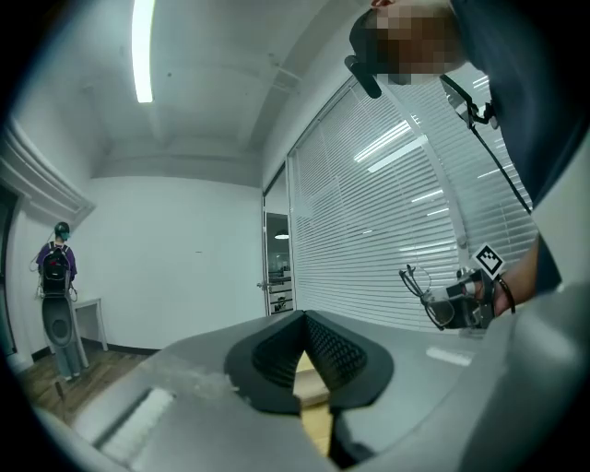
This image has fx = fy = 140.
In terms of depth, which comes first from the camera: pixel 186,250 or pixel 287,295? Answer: Pixel 186,250
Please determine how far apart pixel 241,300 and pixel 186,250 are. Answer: 1.0 metres
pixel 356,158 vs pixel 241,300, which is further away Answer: Pixel 241,300
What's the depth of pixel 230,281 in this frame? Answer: 1.7 metres
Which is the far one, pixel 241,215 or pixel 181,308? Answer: Pixel 241,215
